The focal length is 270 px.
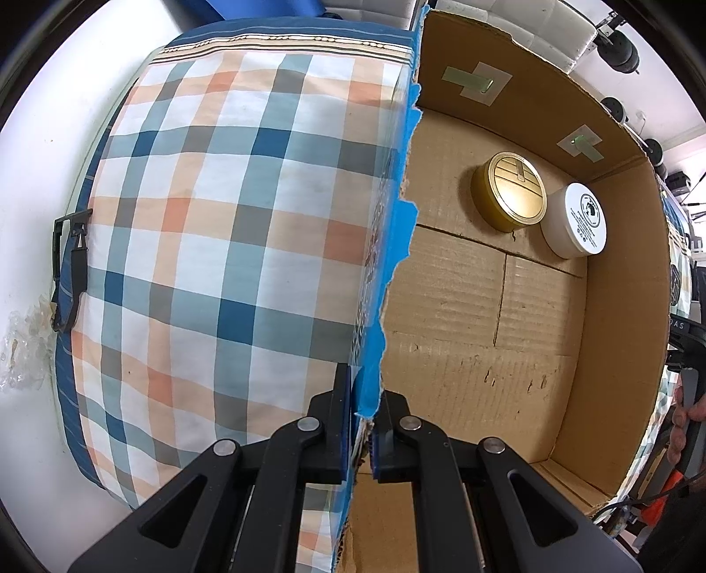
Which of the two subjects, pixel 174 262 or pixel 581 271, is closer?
pixel 174 262

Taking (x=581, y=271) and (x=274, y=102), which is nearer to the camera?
(x=274, y=102)

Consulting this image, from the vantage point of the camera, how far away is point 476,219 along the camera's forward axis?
0.204m

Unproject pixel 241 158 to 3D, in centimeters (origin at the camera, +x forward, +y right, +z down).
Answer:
(19.2, -9.5, -11.8)

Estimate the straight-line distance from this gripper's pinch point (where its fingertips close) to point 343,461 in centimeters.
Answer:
6.4

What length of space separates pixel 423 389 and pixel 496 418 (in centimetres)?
8.3

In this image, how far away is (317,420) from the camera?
7.9 centimetres

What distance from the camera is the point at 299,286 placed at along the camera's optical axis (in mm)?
197

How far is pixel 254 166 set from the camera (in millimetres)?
193

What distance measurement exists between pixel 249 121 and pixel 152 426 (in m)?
0.300

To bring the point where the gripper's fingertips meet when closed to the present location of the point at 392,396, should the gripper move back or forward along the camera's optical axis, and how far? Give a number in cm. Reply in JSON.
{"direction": "back", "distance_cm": 3.3}

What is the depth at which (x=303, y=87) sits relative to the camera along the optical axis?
19.4 centimetres

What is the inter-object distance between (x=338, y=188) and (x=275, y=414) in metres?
0.184

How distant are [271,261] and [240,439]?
5.96 inches

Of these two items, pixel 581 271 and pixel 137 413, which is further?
pixel 581 271

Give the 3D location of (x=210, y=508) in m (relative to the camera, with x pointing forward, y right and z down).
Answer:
(0.042, -0.033, 0.048)

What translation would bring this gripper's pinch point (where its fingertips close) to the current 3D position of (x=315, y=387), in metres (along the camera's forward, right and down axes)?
(0.068, -0.029, 0.033)

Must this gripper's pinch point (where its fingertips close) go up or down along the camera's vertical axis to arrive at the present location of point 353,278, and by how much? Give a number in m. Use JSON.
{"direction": "up", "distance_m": 0.050}

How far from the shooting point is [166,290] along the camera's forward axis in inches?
7.43

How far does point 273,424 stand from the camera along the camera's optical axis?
195 mm

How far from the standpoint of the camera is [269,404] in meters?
0.195

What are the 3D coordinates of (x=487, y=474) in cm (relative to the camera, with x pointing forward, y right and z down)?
(5.5, 3.5, 4.6)

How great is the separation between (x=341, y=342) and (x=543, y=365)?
0.634ft

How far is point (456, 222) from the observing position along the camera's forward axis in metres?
0.203

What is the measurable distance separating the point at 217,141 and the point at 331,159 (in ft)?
0.351
